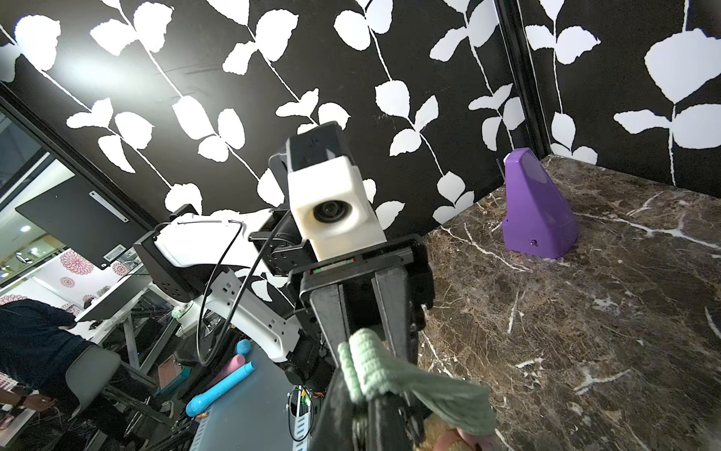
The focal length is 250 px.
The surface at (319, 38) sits 57.7 cm from the camera.
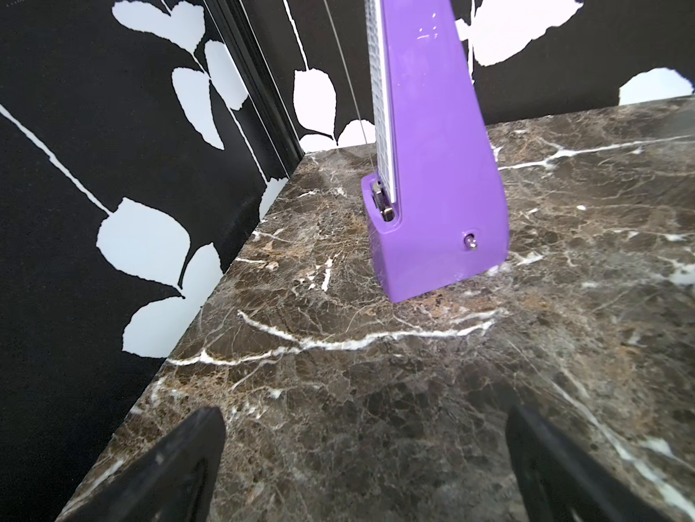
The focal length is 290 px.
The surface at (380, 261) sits 23.4 cm from the camera.
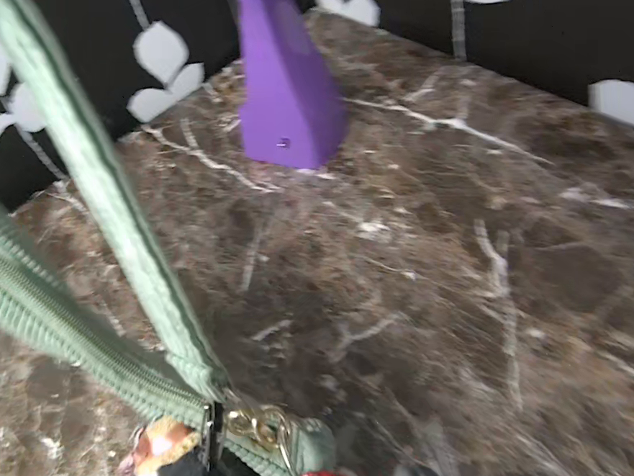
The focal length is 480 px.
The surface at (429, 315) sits 46.2 cm from the camera.
